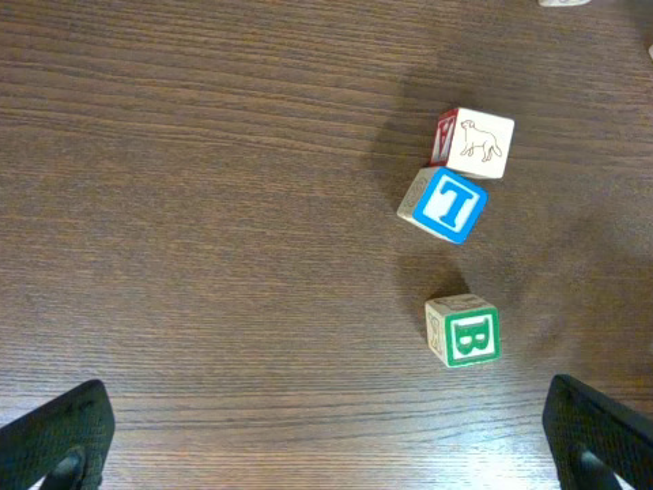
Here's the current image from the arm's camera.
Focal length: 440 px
Operator: Can you tell how far the spot at <567, 110> is from the camera? Report lengths in cm.
Robot: ~25.4 centimetres.
Operator: the spot at <185, 172> further than 53 centimetres from cam
(Y/N)
Robot: N.
Operator: Find the distance between the spot at <106, 196> and the camera. Report lengths in cm.
Robot: ~23.6 centimetres.
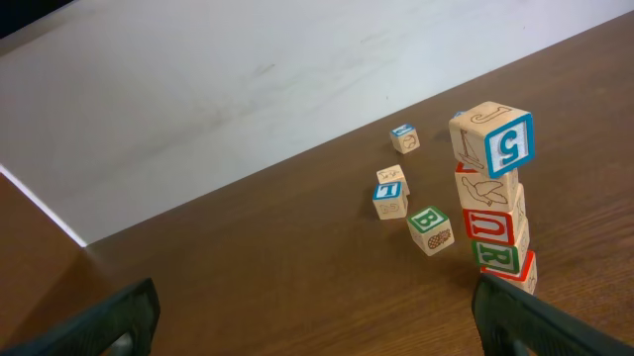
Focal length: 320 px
Operator: Can you tell how far the spot at <246, 228> is from the camera? Report lengths in cm.
Robot: ~48.7 centimetres.
Operator: the spot at <254, 130> further than 100 centimetres from cam
(Y/N)
Robot: N.
Operator: Find the distance between the spot at <527, 110> and the camera. Report lengths in cm.
Robot: ~44.9 centimetres.
